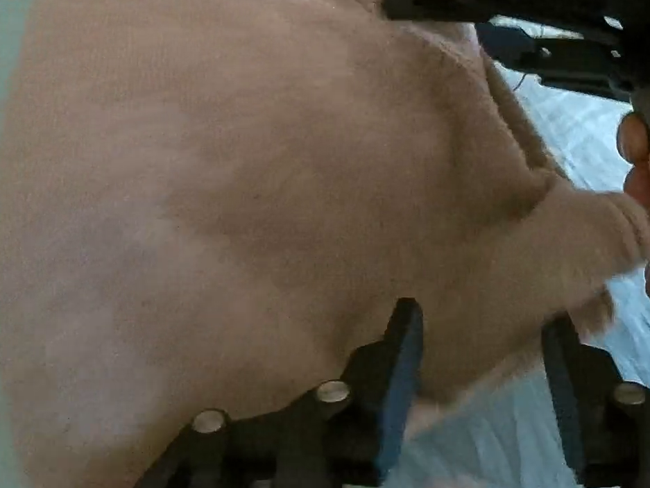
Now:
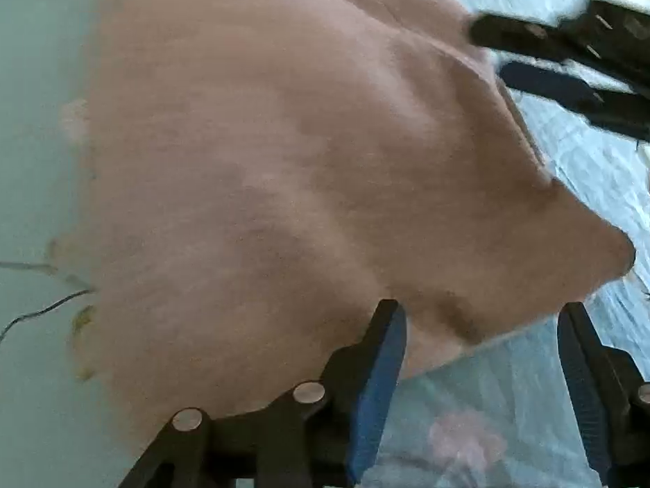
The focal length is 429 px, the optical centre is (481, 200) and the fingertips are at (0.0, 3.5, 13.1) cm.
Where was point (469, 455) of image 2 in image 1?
out of view
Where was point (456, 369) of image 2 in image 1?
[446, 430]
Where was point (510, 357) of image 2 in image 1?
[514, 410]
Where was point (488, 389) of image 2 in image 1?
[486, 450]
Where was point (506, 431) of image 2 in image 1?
out of view
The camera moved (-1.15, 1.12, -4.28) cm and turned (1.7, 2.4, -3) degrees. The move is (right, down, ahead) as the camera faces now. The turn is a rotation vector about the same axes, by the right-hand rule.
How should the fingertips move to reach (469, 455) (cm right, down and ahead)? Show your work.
In image 1: out of view, so can't triangulate
Depth by eye ~ 15.6 cm
Right of the camera ~ -0.5 cm
Down from the camera ~ 10.6 cm
Offset = (right, down, depth) - fingertips = (-0.5, 10.6, 15.6) - (0.0, 3.5, 13.1) = (-0.5, 7.1, 2.5) cm
Would the fingertips close on that exact spot? no
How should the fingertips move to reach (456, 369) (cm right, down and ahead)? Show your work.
In image 1: (446, 430)
Lens distortion: too large to triangulate
Depth by eye ~ 17.7 cm
Right of the camera ~ -1.1 cm
Down from the camera ~ 7.4 cm
Offset = (right, down, depth) - fingertips = (-1.1, 7.4, 17.7) - (0.0, 3.5, 13.1) = (-1.1, 3.9, 4.6) cm
Would the fingertips close on that exact spot? no
